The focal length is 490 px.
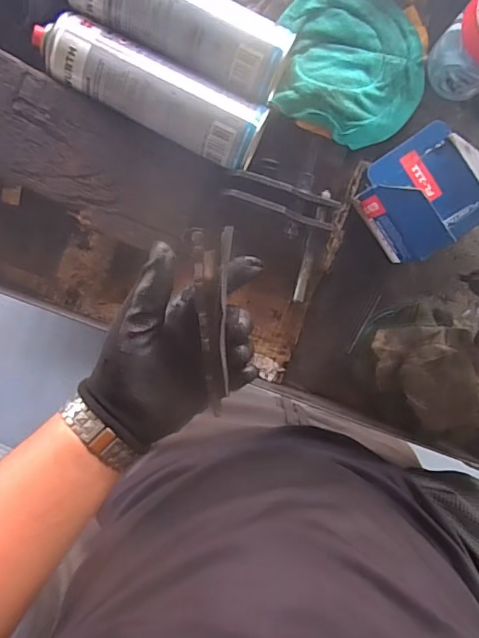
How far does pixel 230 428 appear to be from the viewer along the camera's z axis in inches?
21.49

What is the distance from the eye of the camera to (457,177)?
0.422 metres

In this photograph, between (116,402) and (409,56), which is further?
(409,56)

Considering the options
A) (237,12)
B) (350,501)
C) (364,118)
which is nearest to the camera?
(350,501)

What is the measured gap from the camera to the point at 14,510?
0.323 metres

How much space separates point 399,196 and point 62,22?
322 mm

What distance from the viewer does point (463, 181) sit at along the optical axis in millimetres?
422

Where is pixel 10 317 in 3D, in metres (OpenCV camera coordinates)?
(-0.621, -0.003, 1.344)

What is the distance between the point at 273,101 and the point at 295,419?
327 millimetres

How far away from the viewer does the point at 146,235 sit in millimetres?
464

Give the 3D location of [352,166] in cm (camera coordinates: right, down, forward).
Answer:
(11.5, -15.5, 50.0)

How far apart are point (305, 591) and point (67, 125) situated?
41.0 cm

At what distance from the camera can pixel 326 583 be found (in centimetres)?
25.4

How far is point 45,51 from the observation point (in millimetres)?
432

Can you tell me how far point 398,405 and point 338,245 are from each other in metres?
0.176

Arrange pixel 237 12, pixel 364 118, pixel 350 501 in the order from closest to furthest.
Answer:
pixel 350 501, pixel 237 12, pixel 364 118

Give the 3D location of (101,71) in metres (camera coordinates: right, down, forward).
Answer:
(-0.118, -0.214, 0.428)

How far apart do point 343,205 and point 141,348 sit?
0.906 ft

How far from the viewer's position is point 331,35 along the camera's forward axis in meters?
0.473

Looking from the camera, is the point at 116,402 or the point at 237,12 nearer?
the point at 116,402

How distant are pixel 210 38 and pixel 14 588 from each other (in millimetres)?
443

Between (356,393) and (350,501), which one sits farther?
(356,393)

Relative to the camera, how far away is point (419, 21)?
18.87 inches
